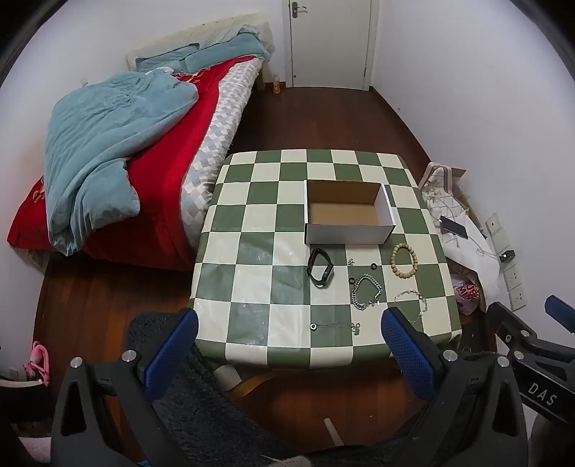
> Check whether the distance from the camera to the green-and-white checked table at (251, 230) is below 0.35 meters. True or false?
False.
> What distance separates the surface at (283, 326) from the camera, in m?
0.377 meters.
> Please determine how far apart the green-and-white checked table at (251, 230) and the empty open cardboard box at (346, 212) are. [m]
0.223 meters.
> What's the distance between the surface at (454, 136) and the black smartwatch at (319, 267), in m?
1.173 meters.
> What distance is there between the surface at (328, 421) and the bed at (119, 161), in m?
1.051 meters.
> So which is further, the empty open cardboard box at (346, 212) or the black smartwatch at (319, 267)?
The empty open cardboard box.
> Is the surface at (454, 136) set back farther from the camera than the bed at (119, 161)? True or false?
True.
> Which is nearer in depth, the surface at (470, 159) or the surface at (348, 338)?
The surface at (348, 338).
